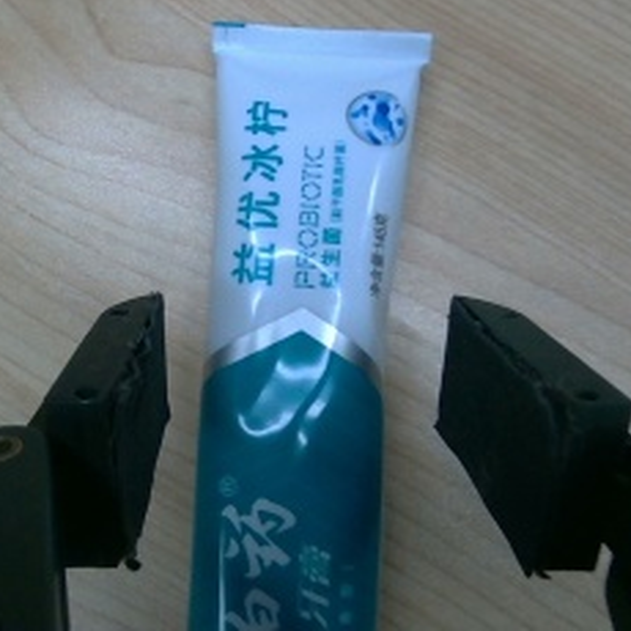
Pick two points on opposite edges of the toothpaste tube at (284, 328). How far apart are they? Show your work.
True span ≈ 3.2 cm
Edge pixels: (213, 326), (383, 333)
Span in the image = √((383 - 213)² + (333 - 326)²) = 170 px
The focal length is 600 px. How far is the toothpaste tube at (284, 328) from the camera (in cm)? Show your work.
Distance from the camera = focal length · true span / span in the image = 600 · 3.2 / 170 = 11.3 cm
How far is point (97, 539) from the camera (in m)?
0.073
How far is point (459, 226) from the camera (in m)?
0.129
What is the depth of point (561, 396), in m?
0.070
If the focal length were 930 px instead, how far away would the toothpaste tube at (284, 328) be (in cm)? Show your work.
Distance from the camera = focal length · true span / span in the image = 930 · 3.2 / 170 = 17.5 cm
